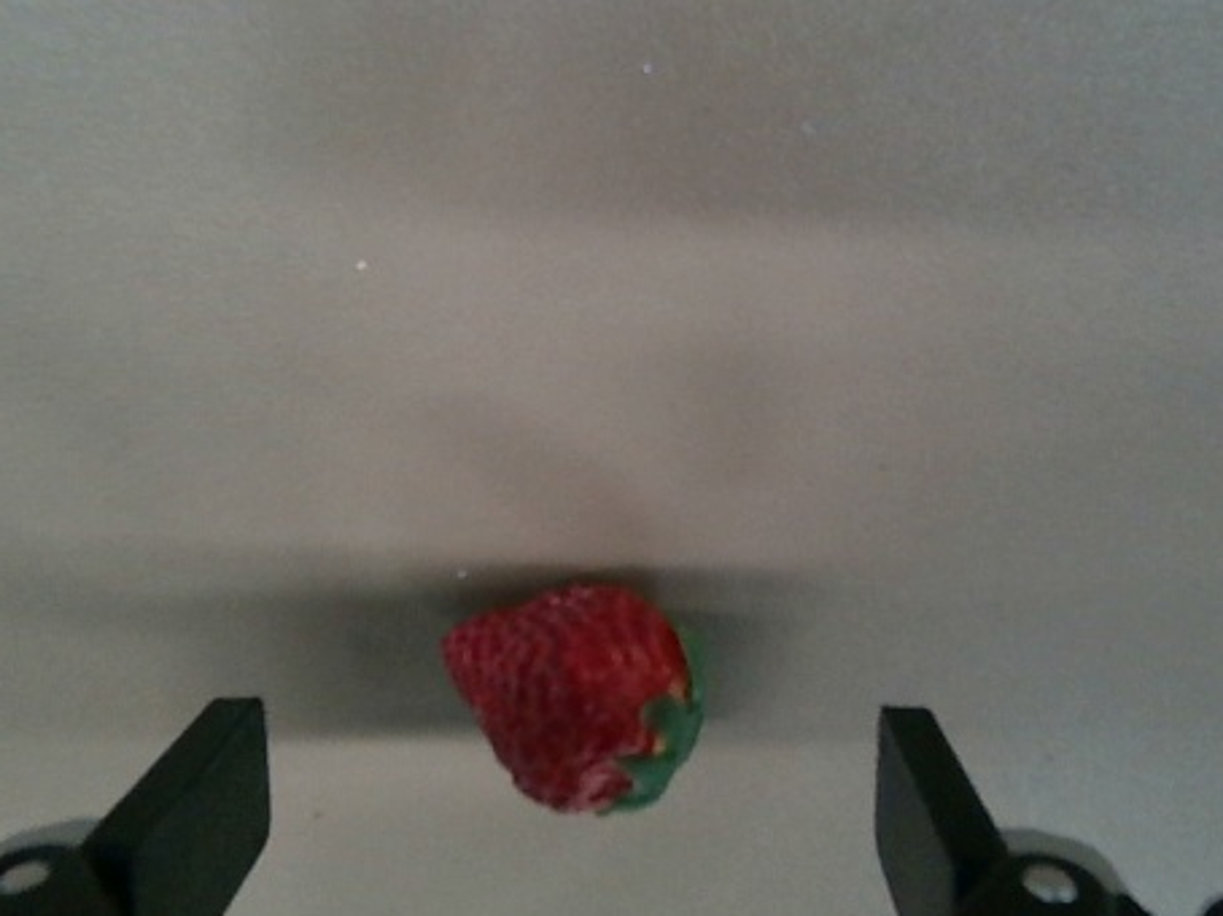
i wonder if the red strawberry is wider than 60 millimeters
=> no
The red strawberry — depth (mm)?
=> That's 145 millimeters.
